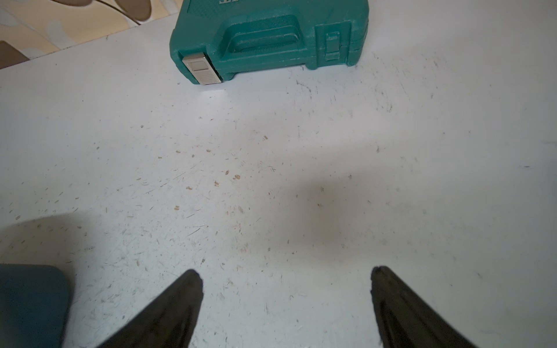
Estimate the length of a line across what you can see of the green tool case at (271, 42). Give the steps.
True span ≈ 23.7 cm
Endpoints: (170, 42), (363, 42)
Span in pixels = 363 − 170 = 193 px
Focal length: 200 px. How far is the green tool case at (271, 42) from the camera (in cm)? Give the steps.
Depth = focal length × true span / span in pixels = 200 × 23.7 / 193 = 24.6 cm
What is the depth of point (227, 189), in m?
0.225
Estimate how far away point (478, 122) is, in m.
0.203
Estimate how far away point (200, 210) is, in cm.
22.2
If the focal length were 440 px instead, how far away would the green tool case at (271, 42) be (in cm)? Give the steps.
Depth = focal length × true span / span in pixels = 440 × 23.7 / 193 = 54.0 cm
